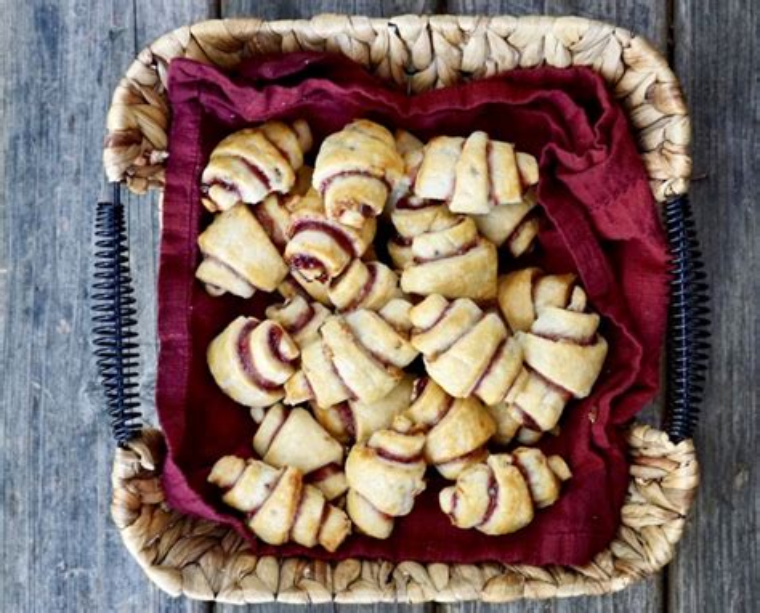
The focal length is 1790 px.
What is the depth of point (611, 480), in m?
0.875
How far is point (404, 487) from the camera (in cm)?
85.5
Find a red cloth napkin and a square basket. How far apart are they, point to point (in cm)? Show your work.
Red cloth napkin: at (571, 241), depth ~ 87.0 cm
Square basket: at (411, 68), depth ~ 87.5 cm
Gap across the image ~ 11.5 cm
Depth gap = 87.5 - 87.0 = 0.5 cm
Straight-line distance = sqrt(gap across the image**2 + depth gap**2) = sqrt(11.5**2 + 0.5**2) = 11.5 cm
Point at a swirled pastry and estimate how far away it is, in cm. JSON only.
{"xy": [279, 504], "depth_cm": 85.2}
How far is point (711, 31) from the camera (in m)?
0.951
